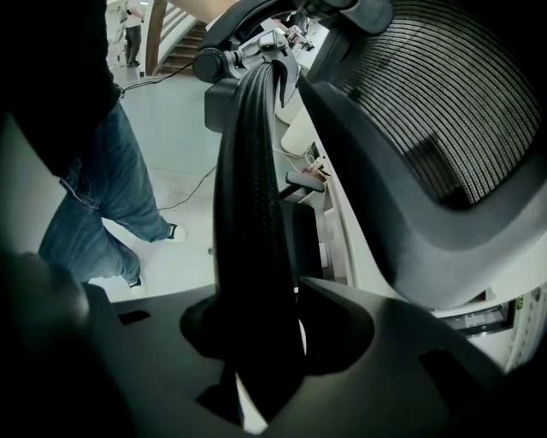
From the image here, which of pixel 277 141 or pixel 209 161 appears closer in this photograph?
pixel 209 161

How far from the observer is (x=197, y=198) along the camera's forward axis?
972mm

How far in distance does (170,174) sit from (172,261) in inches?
24.58

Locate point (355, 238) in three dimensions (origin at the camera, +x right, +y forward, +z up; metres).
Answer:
(0.399, 0.579, -0.111)

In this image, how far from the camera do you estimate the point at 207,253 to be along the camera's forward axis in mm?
897

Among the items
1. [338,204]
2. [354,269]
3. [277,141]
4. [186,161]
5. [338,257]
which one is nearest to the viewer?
[354,269]

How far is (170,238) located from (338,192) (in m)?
1.148

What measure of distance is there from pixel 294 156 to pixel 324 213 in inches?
25.66

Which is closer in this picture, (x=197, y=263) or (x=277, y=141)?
(x=197, y=263)

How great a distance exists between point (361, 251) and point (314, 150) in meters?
1.226

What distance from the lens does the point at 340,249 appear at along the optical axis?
96.1 centimetres

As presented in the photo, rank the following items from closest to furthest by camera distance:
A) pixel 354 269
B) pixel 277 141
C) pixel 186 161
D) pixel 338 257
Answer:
pixel 354 269, pixel 186 161, pixel 338 257, pixel 277 141

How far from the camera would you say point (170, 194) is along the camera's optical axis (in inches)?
34.33

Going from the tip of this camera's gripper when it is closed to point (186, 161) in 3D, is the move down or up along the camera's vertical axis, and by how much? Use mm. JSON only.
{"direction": "up", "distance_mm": 450}

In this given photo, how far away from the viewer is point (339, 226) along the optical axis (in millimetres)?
650

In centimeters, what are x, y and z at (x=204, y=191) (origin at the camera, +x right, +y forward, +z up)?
(-56.4, 93.7, 19.6)

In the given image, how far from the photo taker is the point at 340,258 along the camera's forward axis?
0.942 metres

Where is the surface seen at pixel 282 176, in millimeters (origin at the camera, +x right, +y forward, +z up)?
(59, 1127, 353)

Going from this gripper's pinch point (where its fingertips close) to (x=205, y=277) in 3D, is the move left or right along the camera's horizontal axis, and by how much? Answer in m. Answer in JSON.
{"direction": "left", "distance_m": 0.513}

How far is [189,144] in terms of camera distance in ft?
2.720

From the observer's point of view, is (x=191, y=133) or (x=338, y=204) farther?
(x=191, y=133)

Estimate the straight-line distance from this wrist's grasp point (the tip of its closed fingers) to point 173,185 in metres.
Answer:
1.093

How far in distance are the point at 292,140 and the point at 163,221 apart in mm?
1282

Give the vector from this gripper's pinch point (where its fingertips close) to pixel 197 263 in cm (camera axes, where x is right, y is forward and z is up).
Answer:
(-57.9, 73.3, -30.4)

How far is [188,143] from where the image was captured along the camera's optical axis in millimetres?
828

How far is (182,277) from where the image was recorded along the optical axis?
75.9 centimetres

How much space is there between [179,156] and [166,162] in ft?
0.339
